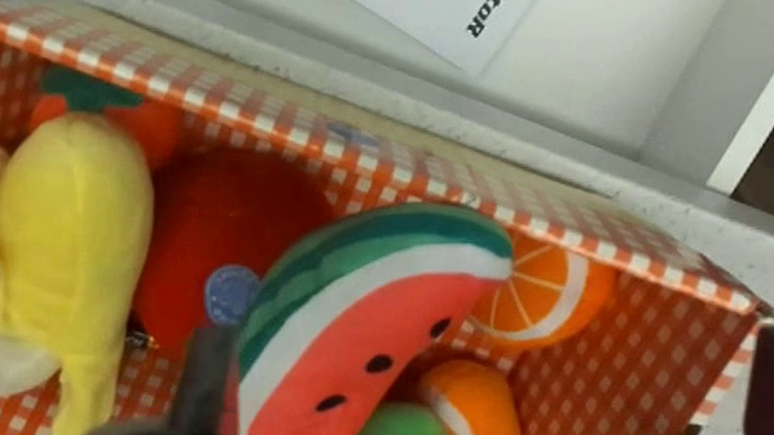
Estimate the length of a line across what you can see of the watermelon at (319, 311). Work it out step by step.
Physical span ≈ 4.8 cm
Endpoints: (269, 271), (397, 373)
Span in the image = sqrt((397 - 269)^2 + (373 - 271)^2) = 164 px
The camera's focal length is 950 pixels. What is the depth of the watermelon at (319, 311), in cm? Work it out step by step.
Depth = focal length * physical span / span in the image = 950 * 4.8 / 164 = 27.8 cm
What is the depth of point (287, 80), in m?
0.367
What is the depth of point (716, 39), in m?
0.493
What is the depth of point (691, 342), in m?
0.309
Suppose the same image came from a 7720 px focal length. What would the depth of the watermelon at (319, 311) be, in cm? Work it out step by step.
Depth = focal length * physical span / span in the image = 7720 * 4.8 / 164 = 226.0 cm
